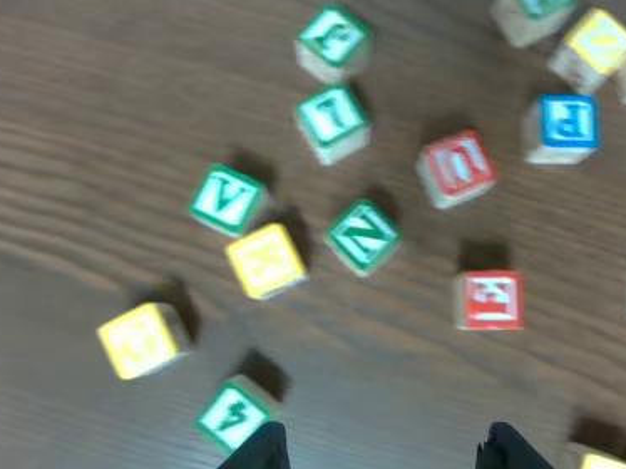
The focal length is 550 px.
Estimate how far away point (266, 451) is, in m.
0.082
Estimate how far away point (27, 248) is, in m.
0.307
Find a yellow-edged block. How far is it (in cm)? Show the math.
Location: (263, 255)
Edge pixels: (251, 233), (280, 290)
Apparent span = √((280 - 251)² + (290 - 233)²) = 64 px
True span ≈ 3.3 cm
Distance = focal length · true span / apparent span = 550 · 3.3 / 64 = 28.4 cm
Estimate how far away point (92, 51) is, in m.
0.323
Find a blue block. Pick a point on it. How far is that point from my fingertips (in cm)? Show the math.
Where the fingertips would meet: at (374, 454), depth ≈ 9.5 cm
Blue block: at (568, 109), depth ≈ 30.0 cm
Forward = object depth - fingertip depth = 30.0 - 9.5 = 20.5 cm
Right of the fingertips ≈ 10.5 cm
Down from the fingertips ≈ -11.8 cm
Distance = √(forward² + right² + down²) = √(20.5² + 10.5² + (-11.8)²) = 25.9 cm
